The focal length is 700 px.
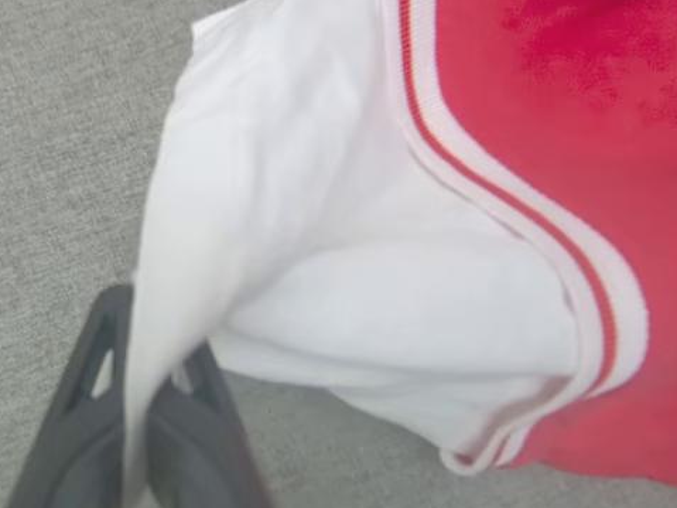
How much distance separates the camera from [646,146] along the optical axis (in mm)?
187

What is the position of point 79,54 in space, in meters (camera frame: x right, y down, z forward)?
(-0.070, -0.056, 0.180)

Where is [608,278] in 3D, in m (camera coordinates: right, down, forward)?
(0.053, 0.005, 0.157)

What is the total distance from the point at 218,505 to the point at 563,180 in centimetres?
13.1

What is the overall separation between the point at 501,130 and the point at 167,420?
125 mm

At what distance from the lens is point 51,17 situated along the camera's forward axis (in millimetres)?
181

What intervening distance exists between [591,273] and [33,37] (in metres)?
0.15

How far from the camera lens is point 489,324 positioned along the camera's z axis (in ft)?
0.48

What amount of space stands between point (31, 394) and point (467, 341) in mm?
98

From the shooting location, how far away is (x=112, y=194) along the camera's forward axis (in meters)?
0.17

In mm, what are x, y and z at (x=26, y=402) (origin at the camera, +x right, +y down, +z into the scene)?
(-73, 36, 152)

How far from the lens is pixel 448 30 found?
0.17 meters

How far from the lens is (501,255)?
0.15 meters

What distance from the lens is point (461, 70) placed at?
0.18 metres

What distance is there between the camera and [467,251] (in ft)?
0.50

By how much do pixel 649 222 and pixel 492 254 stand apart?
41 millimetres

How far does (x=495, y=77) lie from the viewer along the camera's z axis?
0.18 m
